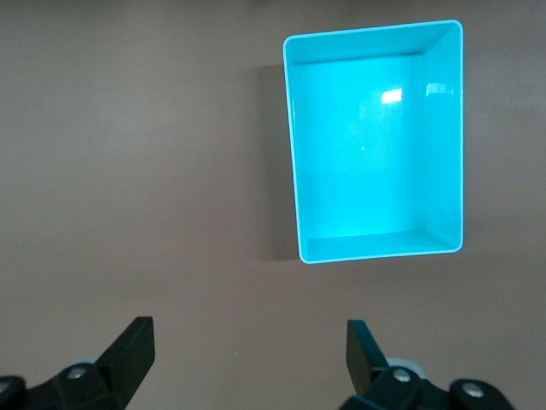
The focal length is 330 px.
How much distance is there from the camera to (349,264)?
1.950ft

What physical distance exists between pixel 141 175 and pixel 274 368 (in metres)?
0.436

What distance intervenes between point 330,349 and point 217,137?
441 mm

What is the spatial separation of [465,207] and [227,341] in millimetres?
496

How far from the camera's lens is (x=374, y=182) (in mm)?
569

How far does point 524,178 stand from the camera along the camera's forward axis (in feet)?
1.842

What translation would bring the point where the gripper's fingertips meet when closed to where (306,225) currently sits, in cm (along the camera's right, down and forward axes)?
(6.7, -2.5, 42.0)

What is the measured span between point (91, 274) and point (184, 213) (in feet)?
0.703

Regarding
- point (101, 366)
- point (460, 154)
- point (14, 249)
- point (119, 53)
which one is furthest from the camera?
point (14, 249)

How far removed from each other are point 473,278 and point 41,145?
80.3 centimetres

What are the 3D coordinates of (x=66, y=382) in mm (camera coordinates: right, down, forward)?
(-64, 54, 100)

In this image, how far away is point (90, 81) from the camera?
553 millimetres

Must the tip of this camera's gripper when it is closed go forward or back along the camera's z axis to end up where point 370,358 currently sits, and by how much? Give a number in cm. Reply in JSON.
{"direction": "back", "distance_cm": 4.9}

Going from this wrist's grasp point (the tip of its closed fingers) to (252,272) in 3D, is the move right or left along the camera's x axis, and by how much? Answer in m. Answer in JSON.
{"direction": "left", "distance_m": 0.029}

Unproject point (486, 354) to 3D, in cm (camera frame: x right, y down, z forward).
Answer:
(39.8, 27.8, 61.5)

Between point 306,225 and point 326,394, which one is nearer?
point 306,225

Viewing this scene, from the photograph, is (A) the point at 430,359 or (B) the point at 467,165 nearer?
(B) the point at 467,165

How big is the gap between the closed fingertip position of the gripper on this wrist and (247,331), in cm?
49.0

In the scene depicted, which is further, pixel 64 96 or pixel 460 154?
pixel 64 96

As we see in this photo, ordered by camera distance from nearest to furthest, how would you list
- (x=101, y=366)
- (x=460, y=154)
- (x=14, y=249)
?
(x=101, y=366) → (x=460, y=154) → (x=14, y=249)

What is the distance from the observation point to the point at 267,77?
54.6cm

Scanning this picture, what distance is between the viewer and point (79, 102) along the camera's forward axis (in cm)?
55.9

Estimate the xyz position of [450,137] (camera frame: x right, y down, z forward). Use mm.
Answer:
(256, -101, 478)

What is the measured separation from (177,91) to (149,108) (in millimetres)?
55

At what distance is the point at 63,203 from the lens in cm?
58.8

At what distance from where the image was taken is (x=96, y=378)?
10.6cm

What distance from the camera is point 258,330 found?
61.9cm
